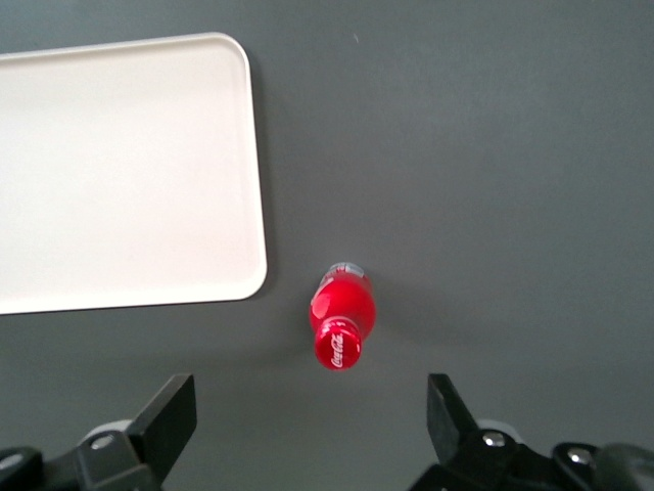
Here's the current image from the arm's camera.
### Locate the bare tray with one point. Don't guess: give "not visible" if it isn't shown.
(x=123, y=174)

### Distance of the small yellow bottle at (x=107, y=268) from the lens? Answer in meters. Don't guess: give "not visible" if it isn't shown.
not visible

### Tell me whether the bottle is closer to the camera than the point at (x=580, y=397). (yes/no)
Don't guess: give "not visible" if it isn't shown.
yes

